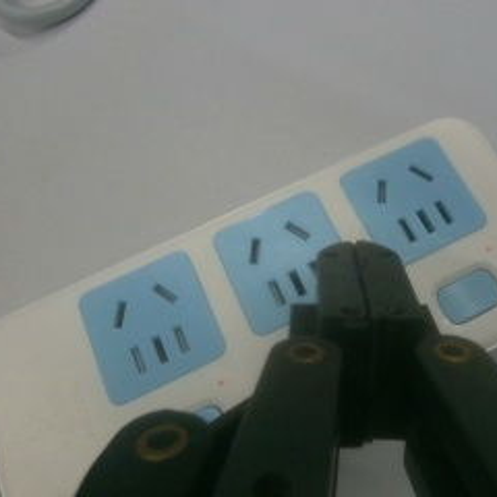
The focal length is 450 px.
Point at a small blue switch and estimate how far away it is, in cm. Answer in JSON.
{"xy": [471, 293], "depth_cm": 12.6}
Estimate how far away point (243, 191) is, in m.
0.171
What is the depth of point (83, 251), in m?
0.165
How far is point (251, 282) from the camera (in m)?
0.128
